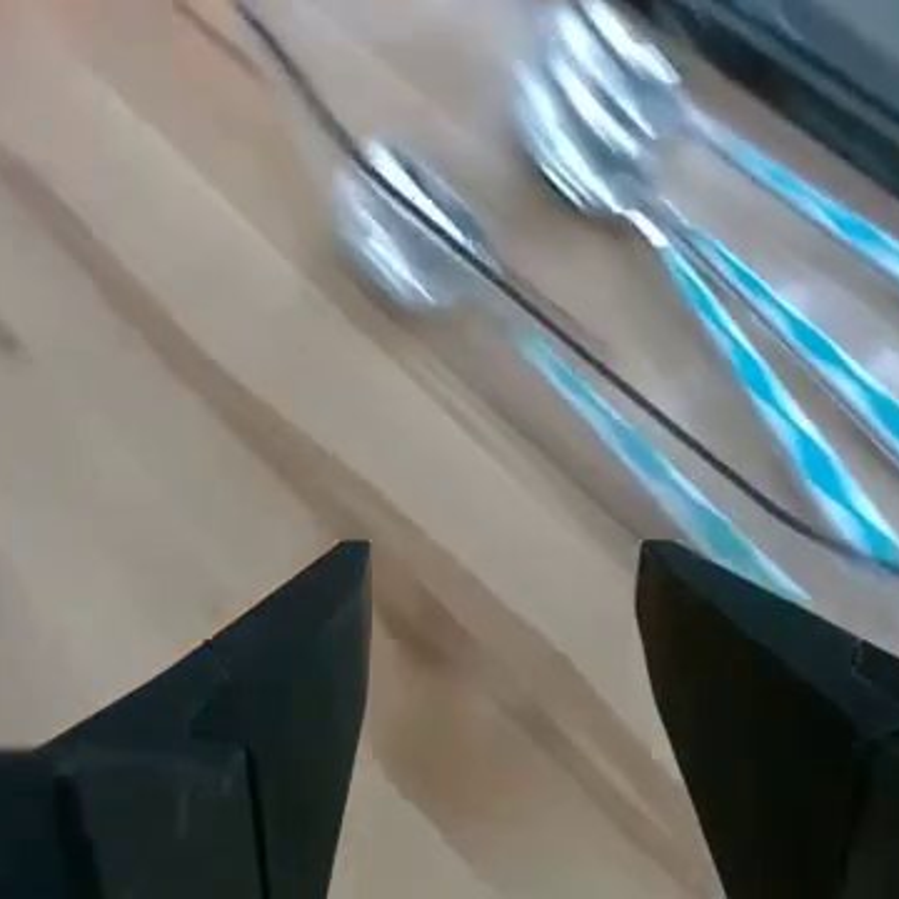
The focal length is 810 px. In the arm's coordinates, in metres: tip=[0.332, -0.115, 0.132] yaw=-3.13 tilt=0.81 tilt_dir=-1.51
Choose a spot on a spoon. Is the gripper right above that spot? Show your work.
Spoon: pixel (583, 146)
Spot straight below the gripper: (509, 716)
Offset right in the image ≈ 0.032 m
Offset up in the image ≈ 0.197 m
Image right, in the arm's axes = (cos(yaw), sin(yaw)) = (cos(-3.13), sin(-3.13)) = (-1.000, -0.012)
Image up, in the arm's axes = (-sin(yaw), cos(yaw)) = (0.012, -1.000)
Move = offset right · image right + offset up · image up = 0.032 · (-1.000, -0.012) + 0.197 · (0.012, -1.000) = (-0.030, -0.197) m
Target = tip + move = (0.332, -0.115) + (-0.030, -0.197) = (0.302, -0.312) m
Length of the move = √((-0.030)² + (-0.197)²) = 0.199 m
Lined up (within 0.02 m)? 0.199 ≥ 0.02, so no
